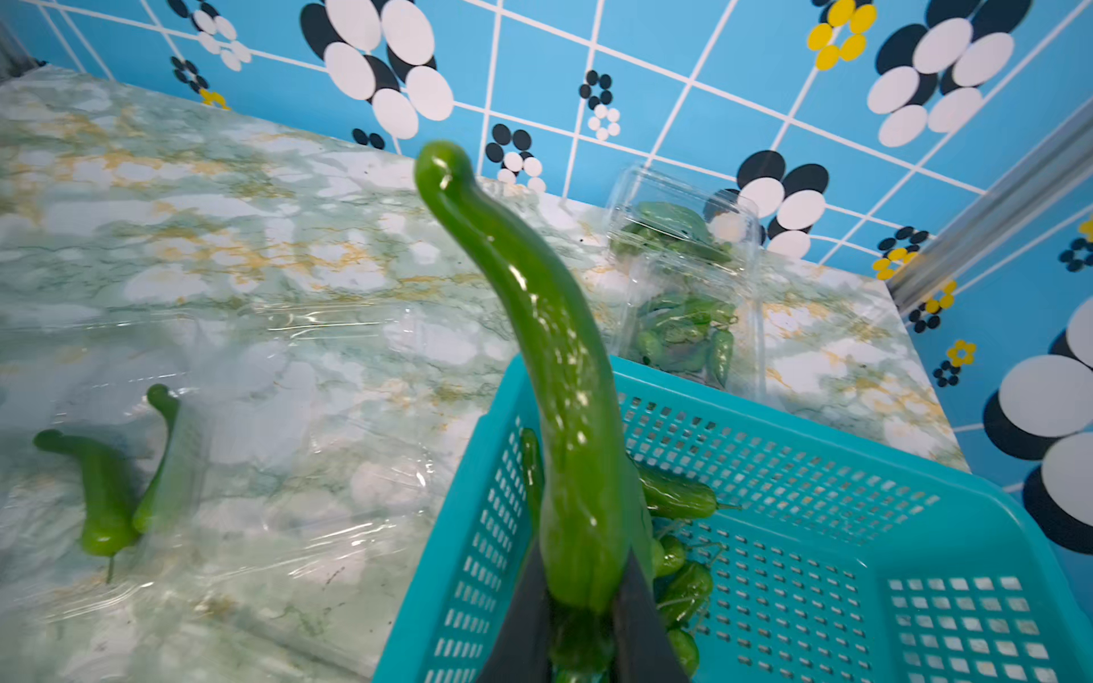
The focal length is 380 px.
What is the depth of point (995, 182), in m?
0.46
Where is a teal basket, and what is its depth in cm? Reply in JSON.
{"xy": [886, 572], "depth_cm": 30.5}
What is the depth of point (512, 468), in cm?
24.0
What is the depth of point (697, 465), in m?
0.29
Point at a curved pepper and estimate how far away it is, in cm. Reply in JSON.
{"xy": [594, 522], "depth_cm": 7.1}
